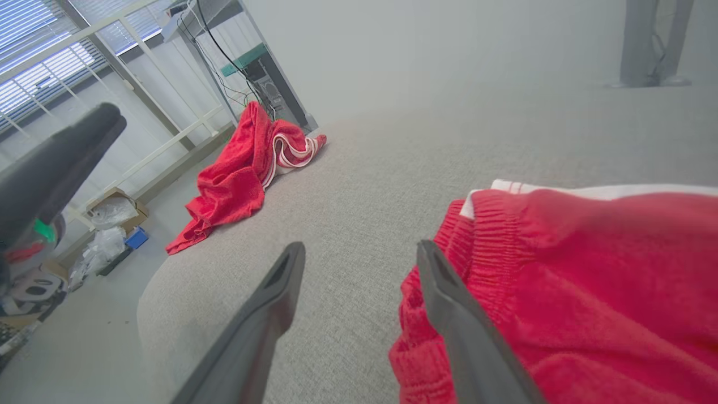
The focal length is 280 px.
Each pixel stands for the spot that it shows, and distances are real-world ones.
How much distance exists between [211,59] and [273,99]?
40.9 cm

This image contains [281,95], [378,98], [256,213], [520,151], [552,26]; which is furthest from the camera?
[281,95]

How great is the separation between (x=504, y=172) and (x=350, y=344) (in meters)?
0.172

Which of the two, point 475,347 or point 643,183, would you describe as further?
point 643,183

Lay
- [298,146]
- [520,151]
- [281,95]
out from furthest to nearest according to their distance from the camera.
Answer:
[281,95]
[298,146]
[520,151]

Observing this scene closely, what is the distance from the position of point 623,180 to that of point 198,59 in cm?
179.2

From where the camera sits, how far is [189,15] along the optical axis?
1.133 meters

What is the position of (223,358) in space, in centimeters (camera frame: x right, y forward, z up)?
(-3.0, 5.9, -3.5)

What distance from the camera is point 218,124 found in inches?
87.80

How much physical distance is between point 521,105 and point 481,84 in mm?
374

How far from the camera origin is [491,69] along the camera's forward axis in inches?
23.33

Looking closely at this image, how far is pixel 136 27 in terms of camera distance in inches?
71.69

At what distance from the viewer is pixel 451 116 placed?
1.131 feet

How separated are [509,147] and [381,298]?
0.172 metres

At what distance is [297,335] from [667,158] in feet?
0.882

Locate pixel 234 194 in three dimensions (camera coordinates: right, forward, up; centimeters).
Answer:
(-16.6, 37.2, 0.9)

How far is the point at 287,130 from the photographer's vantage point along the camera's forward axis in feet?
1.381

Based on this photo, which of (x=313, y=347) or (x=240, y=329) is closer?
(x=240, y=329)

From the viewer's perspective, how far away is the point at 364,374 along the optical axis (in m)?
0.151

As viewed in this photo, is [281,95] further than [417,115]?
Yes

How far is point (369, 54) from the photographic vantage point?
0.760 meters

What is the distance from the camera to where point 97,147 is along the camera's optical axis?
175mm

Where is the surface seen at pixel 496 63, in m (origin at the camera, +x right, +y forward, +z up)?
(0.275, 0.577, 0.278)
